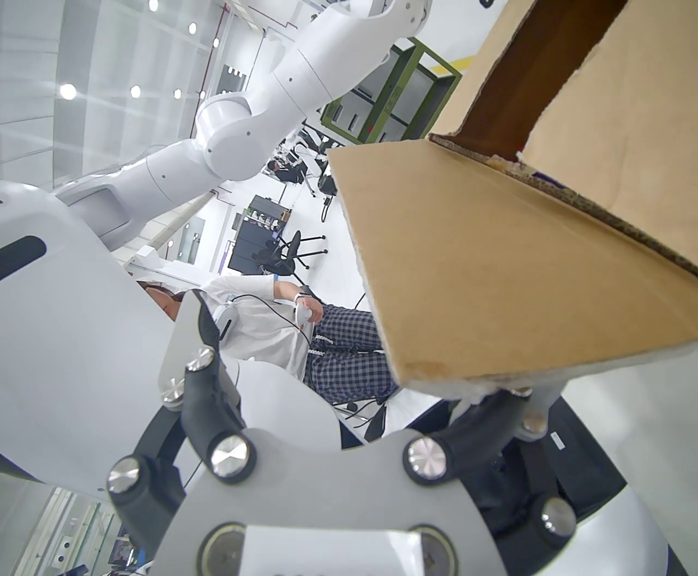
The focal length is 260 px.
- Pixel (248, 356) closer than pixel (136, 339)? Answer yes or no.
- no
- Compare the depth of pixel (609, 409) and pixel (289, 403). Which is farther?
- pixel (289, 403)
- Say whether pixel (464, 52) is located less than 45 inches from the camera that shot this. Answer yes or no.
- no
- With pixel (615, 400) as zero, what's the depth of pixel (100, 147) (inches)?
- 153.8 inches
